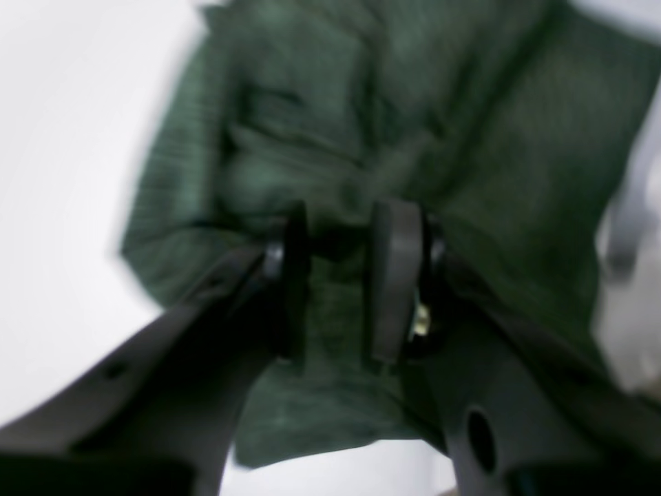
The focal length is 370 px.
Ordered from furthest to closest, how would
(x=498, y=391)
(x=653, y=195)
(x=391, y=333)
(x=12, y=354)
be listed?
(x=12, y=354)
(x=653, y=195)
(x=391, y=333)
(x=498, y=391)

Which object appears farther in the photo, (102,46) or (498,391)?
(102,46)

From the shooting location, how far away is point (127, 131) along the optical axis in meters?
0.18

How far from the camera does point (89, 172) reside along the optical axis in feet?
0.60

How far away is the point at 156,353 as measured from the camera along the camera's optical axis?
0.06m

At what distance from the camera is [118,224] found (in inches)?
7.11

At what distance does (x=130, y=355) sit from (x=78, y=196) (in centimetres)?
15.3

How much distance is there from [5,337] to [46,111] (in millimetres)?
113

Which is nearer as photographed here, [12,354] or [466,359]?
[466,359]

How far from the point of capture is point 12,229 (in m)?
0.19

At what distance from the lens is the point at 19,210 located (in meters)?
0.19

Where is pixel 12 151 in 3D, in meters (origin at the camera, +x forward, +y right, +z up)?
(0.190, -0.154, 0.047)

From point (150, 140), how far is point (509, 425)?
0.17 metres

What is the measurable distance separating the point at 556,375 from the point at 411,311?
0.04m

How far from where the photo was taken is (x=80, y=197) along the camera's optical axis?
18.4 cm

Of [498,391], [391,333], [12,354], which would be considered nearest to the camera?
[498,391]

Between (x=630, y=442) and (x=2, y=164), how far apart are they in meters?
0.25

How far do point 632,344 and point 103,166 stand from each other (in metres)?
0.25

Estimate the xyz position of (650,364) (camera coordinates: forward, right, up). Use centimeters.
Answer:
(14.5, 13.3, -4.8)

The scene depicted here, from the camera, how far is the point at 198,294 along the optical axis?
0.08 meters

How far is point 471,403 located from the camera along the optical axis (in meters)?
0.07

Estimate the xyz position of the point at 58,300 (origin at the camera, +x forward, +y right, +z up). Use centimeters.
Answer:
(18.8, -13.1, -2.6)

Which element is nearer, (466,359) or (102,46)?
(466,359)
